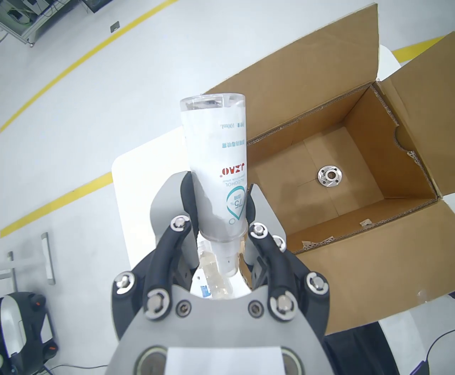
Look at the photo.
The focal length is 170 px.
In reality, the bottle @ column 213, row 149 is 1.4 inches wide.
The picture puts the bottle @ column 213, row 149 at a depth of 3.8 inches.
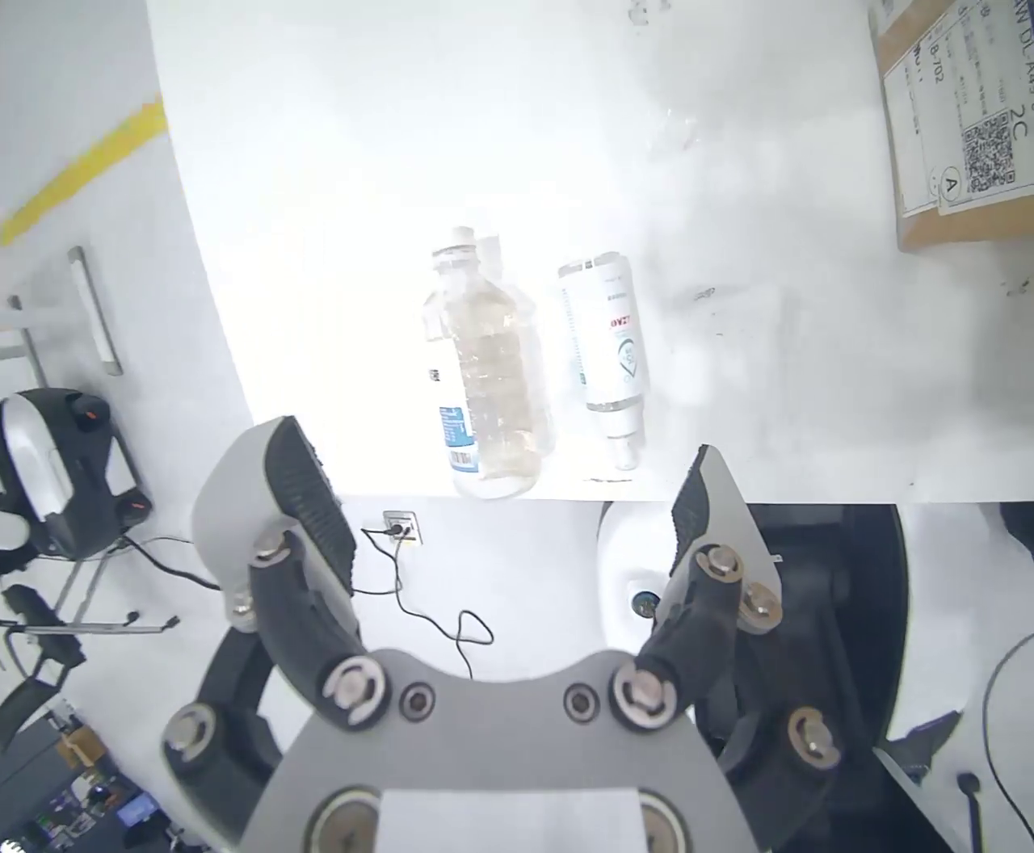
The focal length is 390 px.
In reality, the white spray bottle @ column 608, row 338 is 1.7 inches wide.
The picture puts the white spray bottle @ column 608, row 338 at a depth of 9.2 inches.
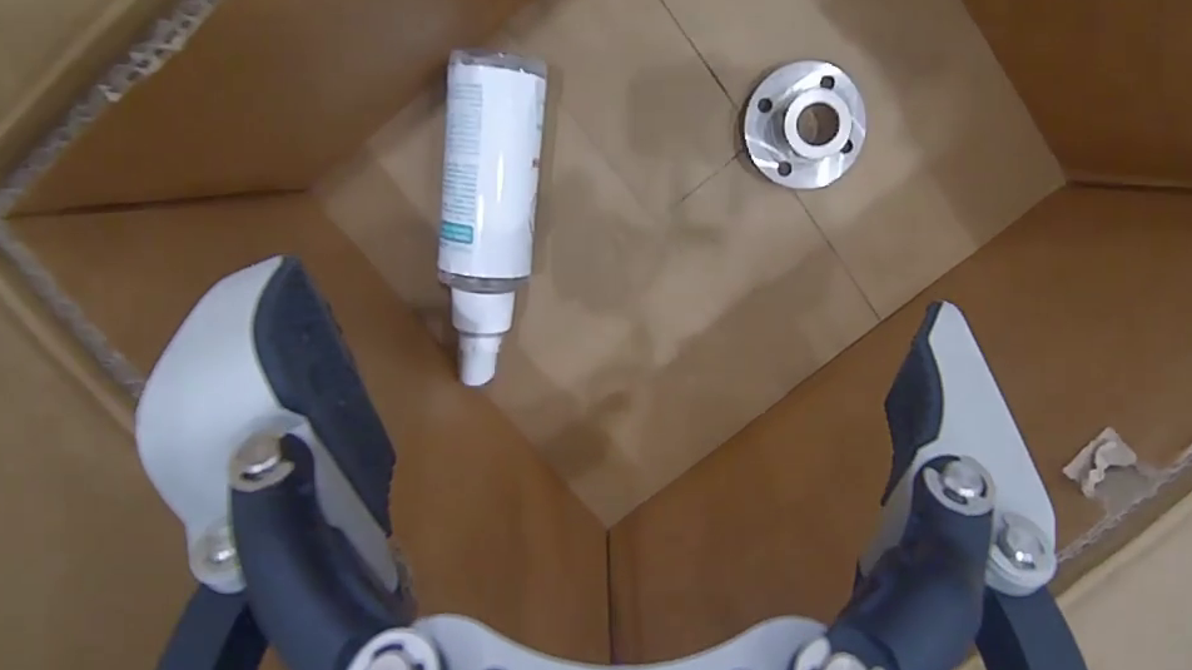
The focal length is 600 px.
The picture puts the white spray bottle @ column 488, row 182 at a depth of 9.3 inches.
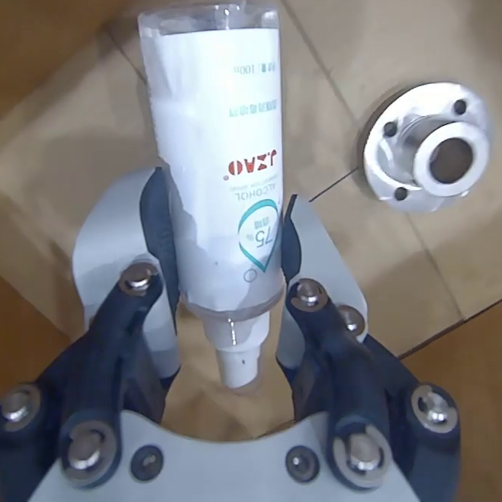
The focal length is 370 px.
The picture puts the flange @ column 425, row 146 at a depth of 5.5 inches.
